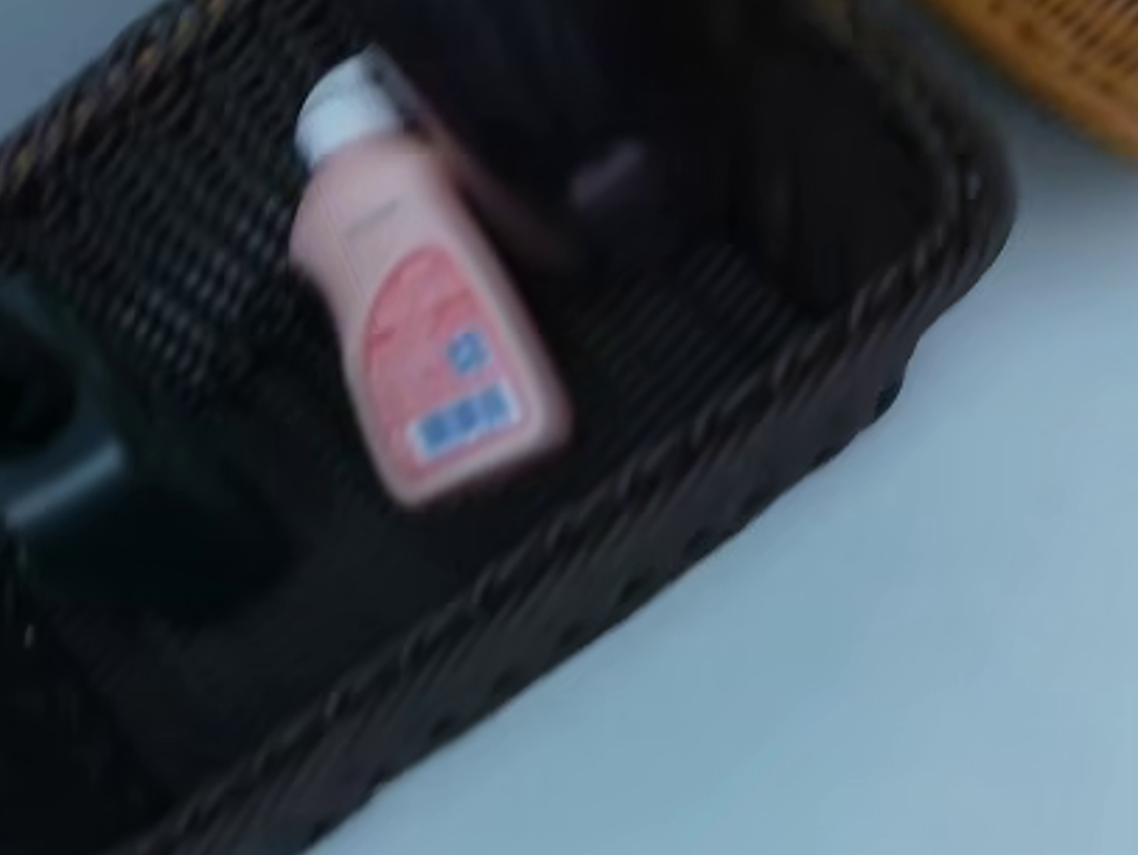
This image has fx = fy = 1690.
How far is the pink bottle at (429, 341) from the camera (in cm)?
44.6
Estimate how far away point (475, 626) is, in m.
0.37
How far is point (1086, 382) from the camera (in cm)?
44.5
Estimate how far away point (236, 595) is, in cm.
47.8
